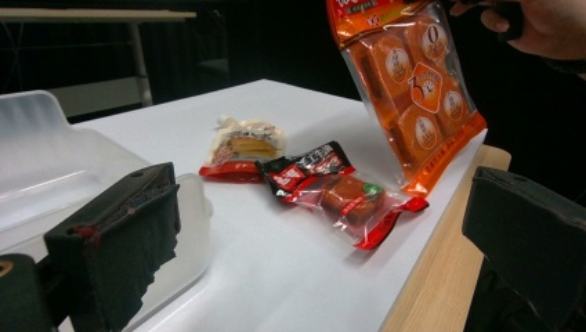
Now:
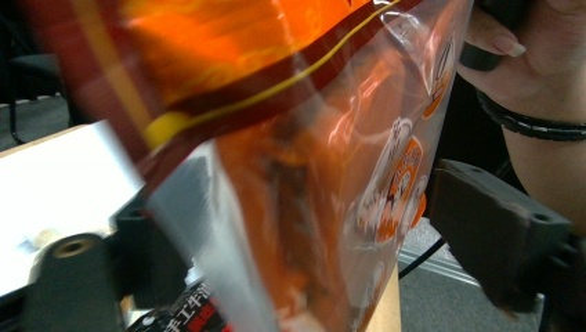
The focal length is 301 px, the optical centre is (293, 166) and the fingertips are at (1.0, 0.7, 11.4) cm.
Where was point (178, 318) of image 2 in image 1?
[307, 159]
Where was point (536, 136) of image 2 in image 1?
out of view
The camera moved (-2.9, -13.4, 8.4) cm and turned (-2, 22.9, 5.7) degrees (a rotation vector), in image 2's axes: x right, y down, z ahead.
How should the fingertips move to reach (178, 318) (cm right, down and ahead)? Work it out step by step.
Match in image 1: (307, 159)
Lens distortion: small
Corrected for the turn = (307, 159) rotated by (2, -22.9, -5.7) degrees = (181, 152)
Shift in y = 152 - 318 = -166 px
Pixels from centre = 152 - 166 = -14 px
Depth = (focal length * move down - pixels from centre * move ahead) / shift = (301 * (-13.4) - (-14) * 8.4) / (-166) = (-4033.4 - (-117.6)) / (-166) = -3915.8 / (-166) = 23.6 cm
Right of the camera = (x - centre x) * depth / focal length = (178 - 293) * 23.6 / 301 = -9.0 cm
Down from the camera = (y - centre y) * depth / focal length = (318 - 166) * 23.6 / 301 = 11.9 cm
From the fingertips = (right, down, depth) - fingertips = (-9.0, 11.9, 23.6) - (1.0, 0.7, 11.4) = (-10.0, 11.2, 12.2) cm
Would closing now pinch that exact spot? no
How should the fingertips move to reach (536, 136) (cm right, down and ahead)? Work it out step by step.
Match in image 1: out of view, so can't triangulate
Estimated depth ≈ 24.5 cm
Right of the camera ≈ 20.1 cm
Down from the camera ≈ -2.5 cm
From the fingertips = (right, down, depth) - fingertips = (20.1, -2.5, 24.5) - (1.0, 0.7, 11.4) = (19.1, -3.2, 13.1) cm
Would closing now pinch that exact spot? no
